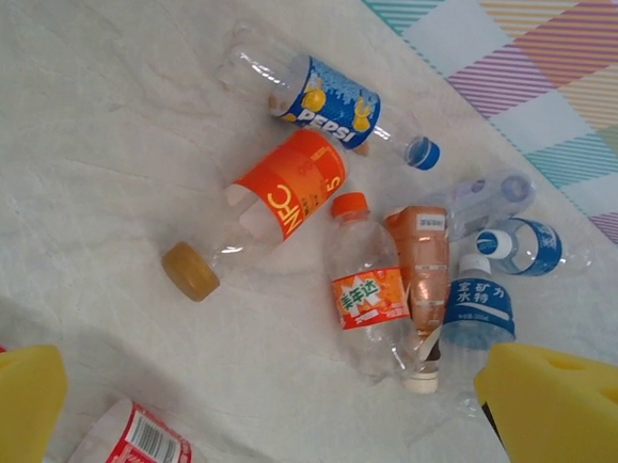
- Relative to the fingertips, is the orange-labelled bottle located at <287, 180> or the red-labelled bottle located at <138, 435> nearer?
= red-labelled bottle
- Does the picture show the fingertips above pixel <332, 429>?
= yes
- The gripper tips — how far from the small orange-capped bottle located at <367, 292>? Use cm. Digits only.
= 24.8
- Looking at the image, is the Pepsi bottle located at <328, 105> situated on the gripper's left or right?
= right
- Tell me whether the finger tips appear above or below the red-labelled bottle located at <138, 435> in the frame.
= above
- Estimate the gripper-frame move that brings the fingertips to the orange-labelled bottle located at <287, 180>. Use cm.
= right by 1.2, down by 4.0 and forward by 20.7
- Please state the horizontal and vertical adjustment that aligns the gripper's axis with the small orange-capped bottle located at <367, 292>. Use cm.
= right by 7.6 and down by 13.1
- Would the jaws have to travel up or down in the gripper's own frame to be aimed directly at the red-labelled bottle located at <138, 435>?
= down
